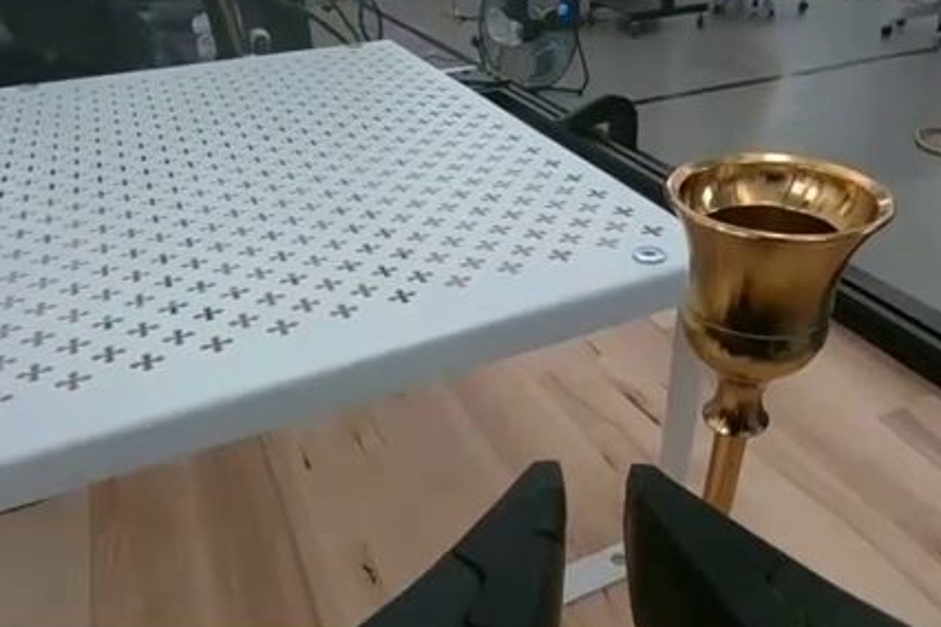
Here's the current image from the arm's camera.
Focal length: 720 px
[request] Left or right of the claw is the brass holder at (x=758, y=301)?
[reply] Right.
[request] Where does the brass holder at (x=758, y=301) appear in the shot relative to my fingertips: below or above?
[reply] Above.
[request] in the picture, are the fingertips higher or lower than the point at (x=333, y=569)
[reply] Higher.
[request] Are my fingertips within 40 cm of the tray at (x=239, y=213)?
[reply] Yes.
